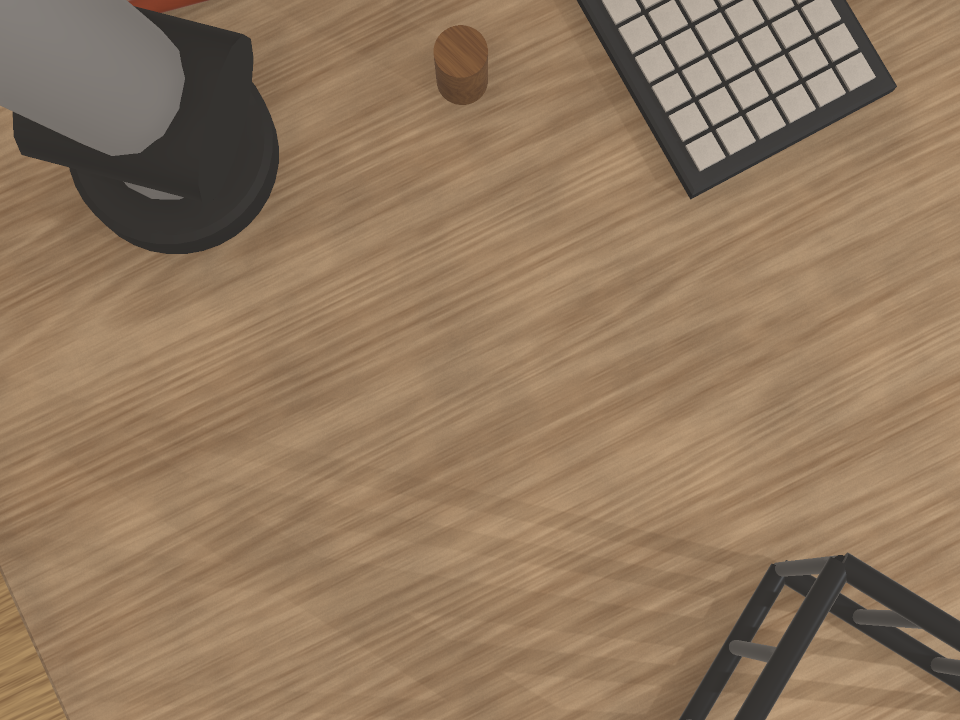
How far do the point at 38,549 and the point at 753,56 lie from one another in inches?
18.71

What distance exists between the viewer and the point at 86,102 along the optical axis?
0.676 m

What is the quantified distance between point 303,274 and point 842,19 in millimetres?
331

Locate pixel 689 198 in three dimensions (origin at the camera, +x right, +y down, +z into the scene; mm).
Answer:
(117, -90, 942)

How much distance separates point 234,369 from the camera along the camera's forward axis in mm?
930

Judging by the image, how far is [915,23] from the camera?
955 mm

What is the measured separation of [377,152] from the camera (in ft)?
3.106

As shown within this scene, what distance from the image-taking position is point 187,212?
35.70 inches

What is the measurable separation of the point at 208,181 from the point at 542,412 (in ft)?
0.744

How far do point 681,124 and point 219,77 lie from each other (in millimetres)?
271

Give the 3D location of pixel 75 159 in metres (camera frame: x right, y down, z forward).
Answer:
(-0.195, -0.097, 0.815)

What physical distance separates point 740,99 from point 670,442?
19.3 cm

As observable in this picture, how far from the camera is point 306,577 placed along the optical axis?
3.000 feet

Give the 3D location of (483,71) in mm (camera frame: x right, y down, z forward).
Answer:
(2, -155, 910)

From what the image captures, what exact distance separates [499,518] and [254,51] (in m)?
0.297

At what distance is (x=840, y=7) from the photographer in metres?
0.942

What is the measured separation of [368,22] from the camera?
957 millimetres

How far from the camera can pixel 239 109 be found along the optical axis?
85.1 centimetres
